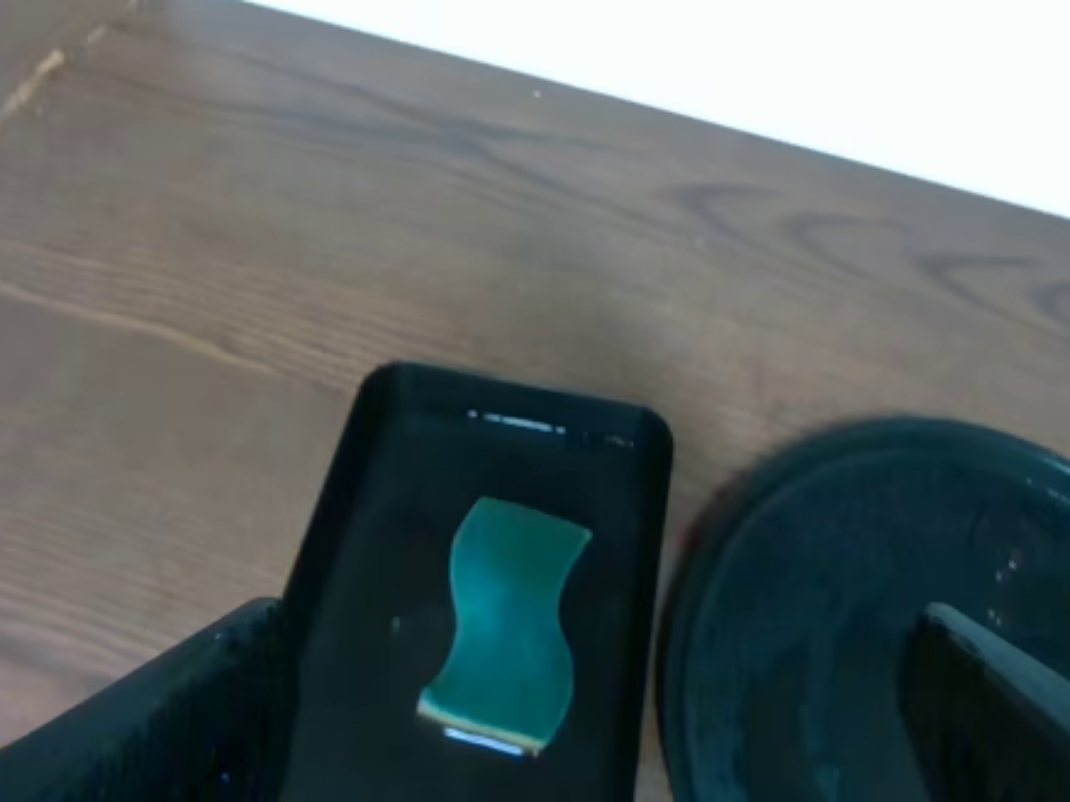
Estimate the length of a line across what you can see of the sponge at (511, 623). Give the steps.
True size ≈ 12.2 cm
Endpoints: (485, 746), (536, 510)
Size in pixels = √((536 − 485)² + (746 − 510)²) = 241 px
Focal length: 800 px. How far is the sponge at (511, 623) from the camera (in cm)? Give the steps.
Depth = focal length × true size / size in pixels = 800 × 12.2 / 241 = 40.5 cm
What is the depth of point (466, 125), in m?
0.653
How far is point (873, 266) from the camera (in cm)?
61.5
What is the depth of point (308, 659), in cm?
41.7
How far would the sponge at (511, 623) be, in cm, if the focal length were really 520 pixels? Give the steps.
Depth = focal length × true size / size in pixels = 520 × 12.2 / 241 = 26.3 cm
